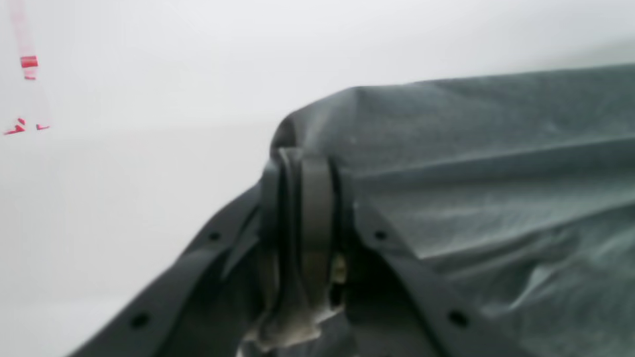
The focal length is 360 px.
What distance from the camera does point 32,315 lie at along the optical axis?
213 mm

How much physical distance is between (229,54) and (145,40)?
0.177 feet

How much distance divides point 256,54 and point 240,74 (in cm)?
1.6

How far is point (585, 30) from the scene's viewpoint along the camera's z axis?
9.46 inches

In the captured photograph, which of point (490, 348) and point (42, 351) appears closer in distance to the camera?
point (490, 348)

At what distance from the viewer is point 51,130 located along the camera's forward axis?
0.731 ft

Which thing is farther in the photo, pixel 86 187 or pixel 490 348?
pixel 86 187

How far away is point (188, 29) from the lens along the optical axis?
231mm

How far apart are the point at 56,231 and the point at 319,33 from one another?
207mm

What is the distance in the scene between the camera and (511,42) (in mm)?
238

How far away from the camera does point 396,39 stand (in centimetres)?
23.5

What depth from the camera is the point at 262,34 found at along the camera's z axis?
0.232m

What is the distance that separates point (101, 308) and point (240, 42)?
18.9cm

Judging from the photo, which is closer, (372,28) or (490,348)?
(490,348)

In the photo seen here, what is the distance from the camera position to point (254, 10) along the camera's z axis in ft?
0.764

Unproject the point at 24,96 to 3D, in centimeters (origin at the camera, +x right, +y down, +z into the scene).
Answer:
(-18.7, -5.2, 22.4)

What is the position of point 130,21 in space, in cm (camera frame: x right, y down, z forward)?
(-11.9, -10.0, 23.0)

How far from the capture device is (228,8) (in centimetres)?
23.2

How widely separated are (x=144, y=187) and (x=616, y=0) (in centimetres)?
32.4

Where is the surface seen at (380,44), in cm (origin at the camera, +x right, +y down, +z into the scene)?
(3.9, -8.4, 23.5)

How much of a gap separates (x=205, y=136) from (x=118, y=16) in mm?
95
